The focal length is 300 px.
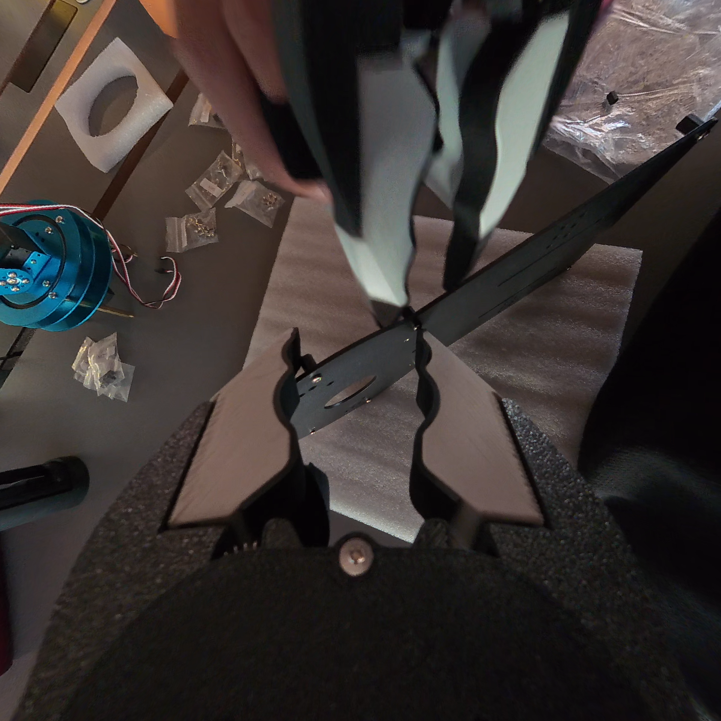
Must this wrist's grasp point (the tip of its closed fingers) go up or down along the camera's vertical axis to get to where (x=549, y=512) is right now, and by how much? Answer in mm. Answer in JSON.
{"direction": "down", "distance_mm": 46}

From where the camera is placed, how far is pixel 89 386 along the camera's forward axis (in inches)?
13.28

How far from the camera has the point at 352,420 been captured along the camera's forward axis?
0.28 metres

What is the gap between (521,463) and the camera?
0.07 meters

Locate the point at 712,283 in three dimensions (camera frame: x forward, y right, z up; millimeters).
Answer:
(217, 252, 55)

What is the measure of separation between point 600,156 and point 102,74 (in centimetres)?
56.2

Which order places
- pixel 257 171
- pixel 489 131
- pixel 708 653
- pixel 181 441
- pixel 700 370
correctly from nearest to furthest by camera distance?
pixel 181 441
pixel 489 131
pixel 708 653
pixel 700 370
pixel 257 171

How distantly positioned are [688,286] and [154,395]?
48.5 cm

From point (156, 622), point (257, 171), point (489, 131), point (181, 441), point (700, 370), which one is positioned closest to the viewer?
point (156, 622)

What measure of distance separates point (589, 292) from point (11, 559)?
653mm

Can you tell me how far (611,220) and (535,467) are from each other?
0.20 metres

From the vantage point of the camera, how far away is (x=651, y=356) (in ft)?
0.74

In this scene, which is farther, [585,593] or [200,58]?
[200,58]

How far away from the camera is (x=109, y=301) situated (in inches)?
13.13

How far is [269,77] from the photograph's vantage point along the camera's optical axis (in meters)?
0.09

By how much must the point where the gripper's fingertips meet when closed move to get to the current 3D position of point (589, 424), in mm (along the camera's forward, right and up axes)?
(78, 174, -63)

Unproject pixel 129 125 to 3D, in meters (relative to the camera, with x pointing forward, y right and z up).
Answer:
(0.351, -0.268, 0.272)

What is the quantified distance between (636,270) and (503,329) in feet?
0.36

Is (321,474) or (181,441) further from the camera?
(321,474)

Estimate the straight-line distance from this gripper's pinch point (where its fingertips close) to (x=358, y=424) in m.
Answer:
0.14

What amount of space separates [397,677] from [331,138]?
0.335 feet

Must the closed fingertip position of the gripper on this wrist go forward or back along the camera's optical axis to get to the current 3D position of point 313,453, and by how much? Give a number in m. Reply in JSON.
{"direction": "forward", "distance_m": 0.128}

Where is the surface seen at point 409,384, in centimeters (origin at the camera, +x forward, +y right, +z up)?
(26.9, 4.4, -2.2)

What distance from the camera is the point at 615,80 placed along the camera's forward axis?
0.850 feet

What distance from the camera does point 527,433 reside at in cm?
8.1

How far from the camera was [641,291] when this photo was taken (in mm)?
241

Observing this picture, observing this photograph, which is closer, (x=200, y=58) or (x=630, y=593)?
(x=630, y=593)
